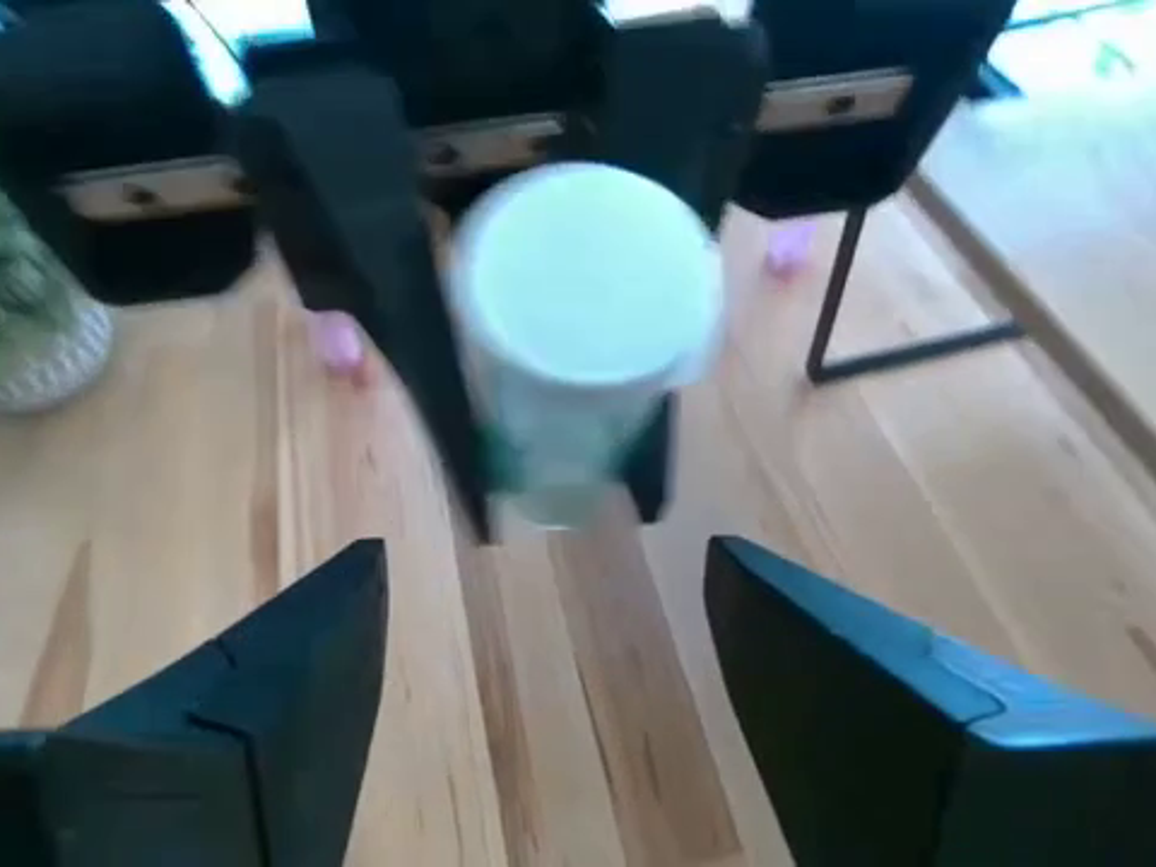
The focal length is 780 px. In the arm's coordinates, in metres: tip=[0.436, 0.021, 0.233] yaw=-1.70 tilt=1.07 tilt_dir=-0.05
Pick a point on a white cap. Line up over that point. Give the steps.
White cap: at (584, 278)
Where the gripper would land: below the picture
Error right in the picture ≈ 0.006 m
Error up in the picture ≈ 0.015 m
Picture right, in the arm's axes = (cos(yaw), sin(yaw)) = (cos(-1.70), sin(-1.70)) = (-0.129, -0.992)
Picture up, in the arm's axes = (-sin(yaw), cos(yaw)) = (0.992, -0.129)
Move = error right · picture right + error up · picture up = 0.006 · (-0.129, -0.992) + 0.015 · (0.992, -0.129) = (0.014, -0.008) m
New position = tip + move = (0.436, 0.021) + (0.014, -0.008) = (0.450, 0.013) m
Length of the move = √(0.014² + (-0.008)²) = 0.016 m
Lined up before moving (within 0.02 m)? 0.016 < 0.02, so yes
